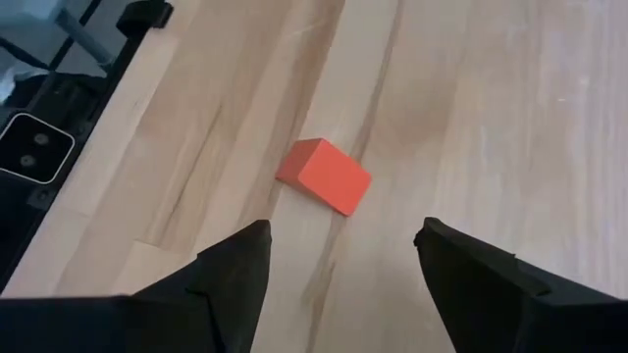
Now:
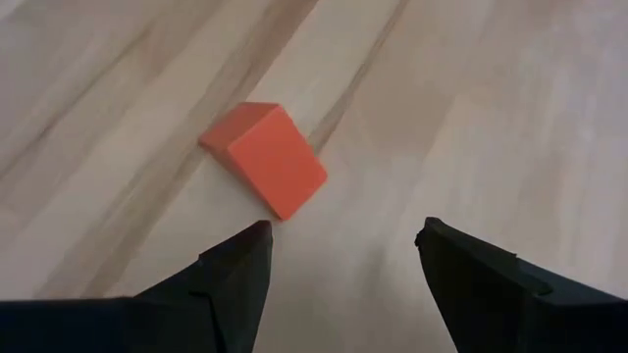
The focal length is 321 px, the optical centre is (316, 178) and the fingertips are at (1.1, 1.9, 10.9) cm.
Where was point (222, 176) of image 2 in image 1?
[298, 197]
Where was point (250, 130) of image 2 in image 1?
[309, 162]
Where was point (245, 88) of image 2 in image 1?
[296, 130]
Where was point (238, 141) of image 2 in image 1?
[303, 171]
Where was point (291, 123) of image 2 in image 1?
[335, 148]
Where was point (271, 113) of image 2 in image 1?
[319, 145]
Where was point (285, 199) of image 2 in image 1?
[345, 202]
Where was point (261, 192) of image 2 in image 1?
[328, 201]
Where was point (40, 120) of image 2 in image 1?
[176, 188]
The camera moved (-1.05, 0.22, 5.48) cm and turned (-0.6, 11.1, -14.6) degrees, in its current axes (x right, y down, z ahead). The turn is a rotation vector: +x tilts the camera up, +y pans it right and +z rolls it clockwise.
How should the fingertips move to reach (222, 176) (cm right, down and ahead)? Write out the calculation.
Match in image 1: (298, 197)
Lens distortion: small
Without the rotation = (298, 197) rotated by (0.6, -11.1, 14.6) degrees = (231, 181)
Disparity in x = 231 - 222 = 9 px, too small to triangulate
Depth ~ 14.8 cm
Right of the camera = (x - centre x) * depth / focal length = (222 - 316) * 14.8 / 321 = -4.3 cm
Down from the camera = (y - centre y) * depth / focal length = (176 - 178) * 14.8 / 321 = -0.1 cm
Offset = (right, down, depth) - fingertips = (-4.3, -0.1, 14.8) - (1.1, 1.9, 10.9) = (-5.4, -2.0, 3.9) cm
Between the fingers? no
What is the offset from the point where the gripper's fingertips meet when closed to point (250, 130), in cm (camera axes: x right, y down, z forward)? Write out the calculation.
Match in image 1: (309, 162)
Lens distortion: small
Without the rotation = (309, 162) rotated by (0.6, -11.1, 14.6) degrees = (251, 149)
Disparity in y = 149 - 130 = 19 px
Pixels from centre = 149 - 178 = -29 px
Depth = (focal length * move down - pixels from centre * move ahead) / disparity = (321 * 0.22 - (-29) * 5.48) / 19 = (70.62 - (-158.92)) / 19 = 229.54 / 19 = 12.1 cm
Right of the camera = (x - centre x) * depth / focal length = (250 - 316) * 12.1 / 321 = -2.5 cm
Down from the camera = (y - centre y) * depth / focal length = (130 - 178) * 12.1 / 321 = -1.8 cm
Offset = (right, down, depth) - fingertips = (-2.5, -1.8, 12.1) - (1.1, 1.9, 10.9) = (-3.6, -3.7, 1.2) cm
Between the fingers? no
